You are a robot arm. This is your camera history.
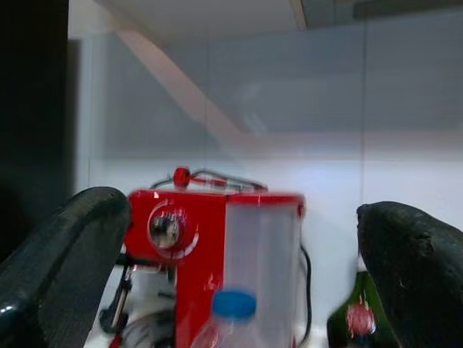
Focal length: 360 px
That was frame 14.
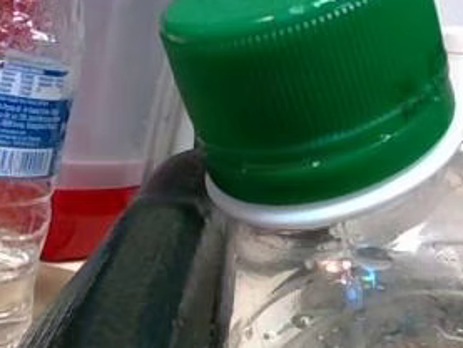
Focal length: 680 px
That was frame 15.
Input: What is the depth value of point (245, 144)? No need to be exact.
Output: Its depth is about 7 cm.
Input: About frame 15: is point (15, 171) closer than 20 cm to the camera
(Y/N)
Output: N.
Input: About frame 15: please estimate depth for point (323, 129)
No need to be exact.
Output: Somewhere near 6 cm.
